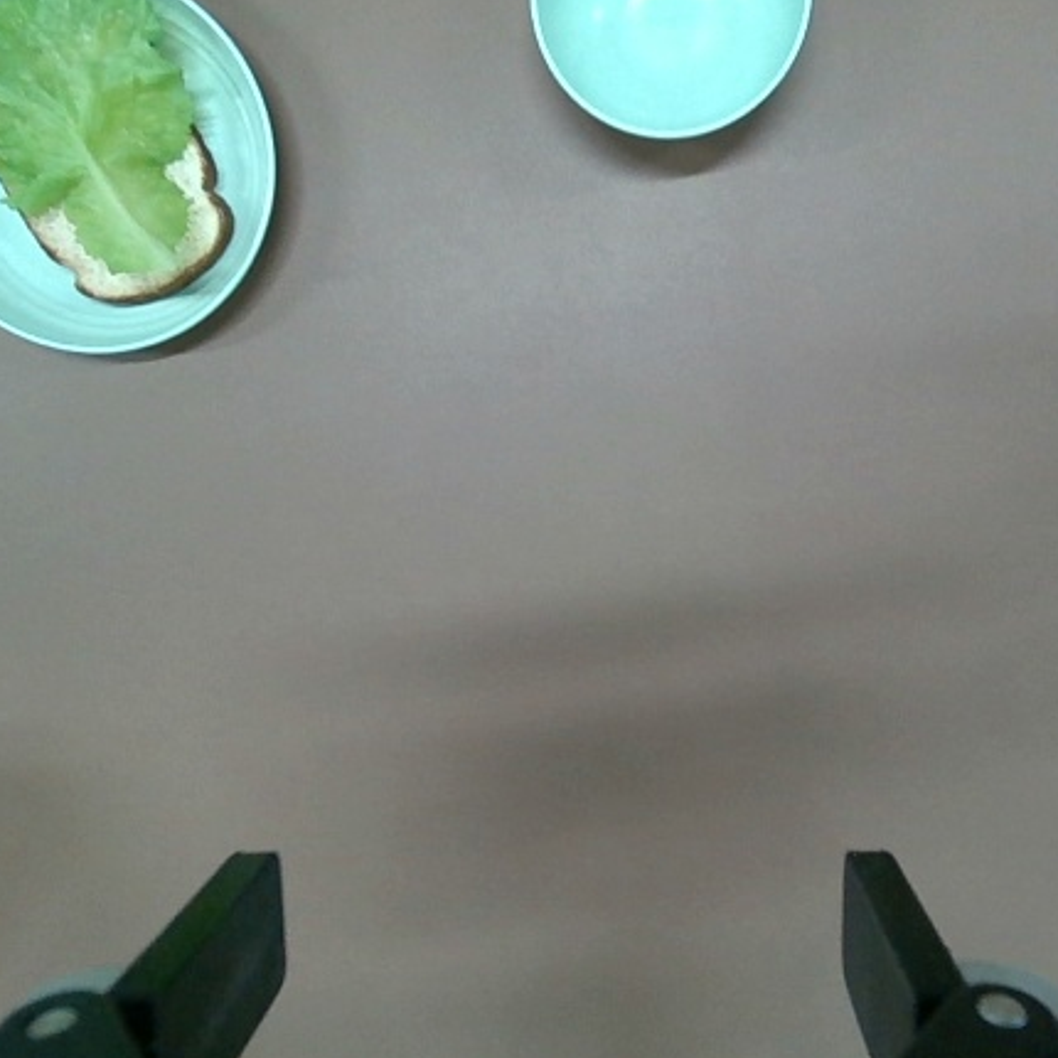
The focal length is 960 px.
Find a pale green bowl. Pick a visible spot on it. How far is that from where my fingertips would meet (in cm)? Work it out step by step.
Where the fingertips would meet: pixel (565, 873), depth: about 16.4 cm
Pale green bowl: pixel (670, 15), depth: about 49.1 cm
Ahead = object depth - fingertip depth = 49.1 - 16.4 = 32.7 cm
Right of the fingertips: about 3.4 cm
Down from the fingertips: about -32.0 cm
Straight-line distance = sqrt(ahead^2 + right^2 + down^2) = sqrt(32.7^2 + 3.4^2 + (-32.0)^2) = 45.9 cm
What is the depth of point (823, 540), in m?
0.535
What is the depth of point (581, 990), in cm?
57.5
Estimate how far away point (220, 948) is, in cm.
12.8
